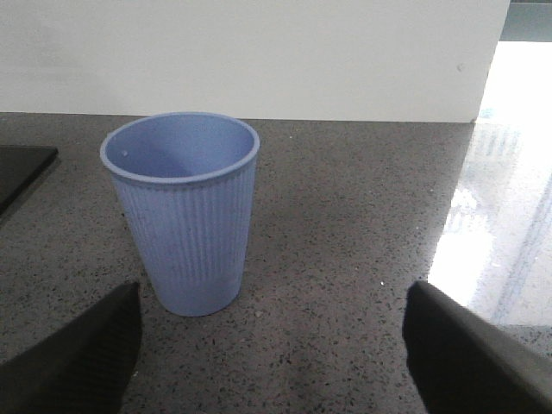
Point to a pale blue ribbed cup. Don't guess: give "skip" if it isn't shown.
182,212
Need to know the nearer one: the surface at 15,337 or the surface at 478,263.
surface at 15,337
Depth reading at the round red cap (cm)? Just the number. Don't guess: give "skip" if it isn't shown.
skip
